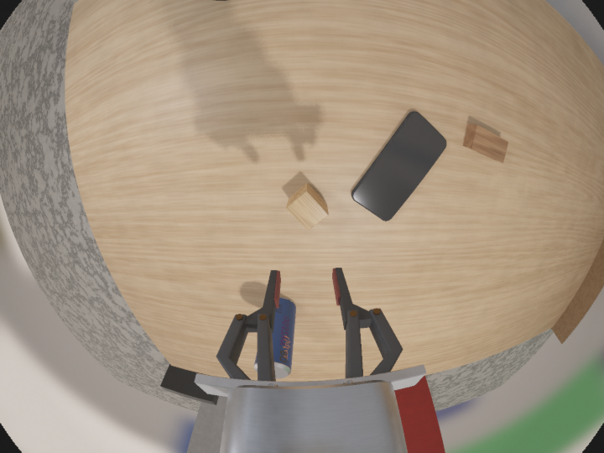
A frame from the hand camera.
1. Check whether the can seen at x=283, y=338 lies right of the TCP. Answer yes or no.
no
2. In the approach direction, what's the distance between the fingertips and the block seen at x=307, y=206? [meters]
Estimated 0.105 m.
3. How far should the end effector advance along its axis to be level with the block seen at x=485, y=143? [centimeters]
11.0 cm forward.
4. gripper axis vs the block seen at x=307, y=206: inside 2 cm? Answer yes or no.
yes
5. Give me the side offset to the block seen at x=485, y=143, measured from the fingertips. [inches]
My estimate is 9.6 in right.
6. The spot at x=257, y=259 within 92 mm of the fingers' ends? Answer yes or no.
no
